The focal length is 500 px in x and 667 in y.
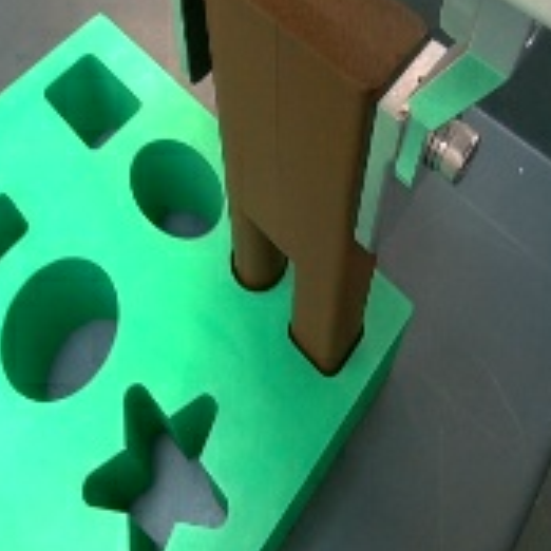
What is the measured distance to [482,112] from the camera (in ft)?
1.07

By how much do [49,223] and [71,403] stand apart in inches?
2.86

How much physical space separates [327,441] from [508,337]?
128 mm

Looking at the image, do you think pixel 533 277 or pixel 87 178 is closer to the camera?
pixel 87 178

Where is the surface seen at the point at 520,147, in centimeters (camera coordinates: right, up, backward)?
(15.6, 6.2, -31.5)

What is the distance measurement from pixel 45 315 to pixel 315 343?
141mm

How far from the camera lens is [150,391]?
20.5 cm

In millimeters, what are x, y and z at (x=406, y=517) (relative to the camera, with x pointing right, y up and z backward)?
(60, -83, -235)

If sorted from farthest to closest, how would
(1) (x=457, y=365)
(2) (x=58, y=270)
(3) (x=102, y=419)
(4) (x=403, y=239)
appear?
(4) (x=403, y=239) → (1) (x=457, y=365) → (2) (x=58, y=270) → (3) (x=102, y=419)

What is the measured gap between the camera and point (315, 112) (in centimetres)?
12.2

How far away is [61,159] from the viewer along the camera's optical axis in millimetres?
252

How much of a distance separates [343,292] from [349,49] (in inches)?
2.74

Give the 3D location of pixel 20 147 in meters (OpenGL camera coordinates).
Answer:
(-0.136, 0.051, -0.256)

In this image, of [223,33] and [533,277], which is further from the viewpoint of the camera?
[533,277]

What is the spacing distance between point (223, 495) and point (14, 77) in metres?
0.29

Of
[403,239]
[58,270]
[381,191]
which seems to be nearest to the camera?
[381,191]

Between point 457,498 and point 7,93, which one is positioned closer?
point 457,498

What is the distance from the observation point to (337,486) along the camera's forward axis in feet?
0.79

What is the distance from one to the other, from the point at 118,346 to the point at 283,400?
0.07 metres

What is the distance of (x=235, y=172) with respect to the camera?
0.17 meters

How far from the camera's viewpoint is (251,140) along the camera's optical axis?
0.15 meters

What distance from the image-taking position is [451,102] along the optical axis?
9.9 cm

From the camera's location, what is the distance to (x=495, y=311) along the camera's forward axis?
0.895 feet
